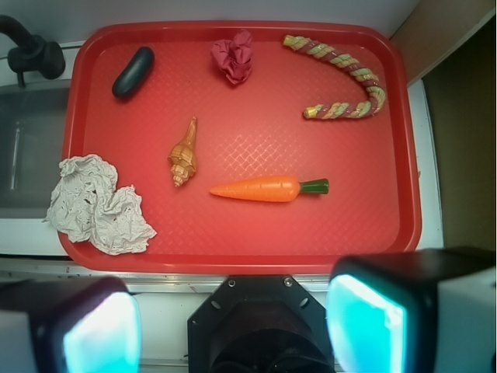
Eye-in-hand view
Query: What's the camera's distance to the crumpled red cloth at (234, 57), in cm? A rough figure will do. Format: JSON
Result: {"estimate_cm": 29}
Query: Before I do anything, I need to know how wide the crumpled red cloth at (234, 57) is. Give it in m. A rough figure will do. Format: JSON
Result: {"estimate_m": 0.04}
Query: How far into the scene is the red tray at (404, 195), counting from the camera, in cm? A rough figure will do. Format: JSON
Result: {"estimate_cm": 29}
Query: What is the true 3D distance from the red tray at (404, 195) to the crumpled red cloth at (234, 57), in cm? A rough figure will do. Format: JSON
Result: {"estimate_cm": 25}
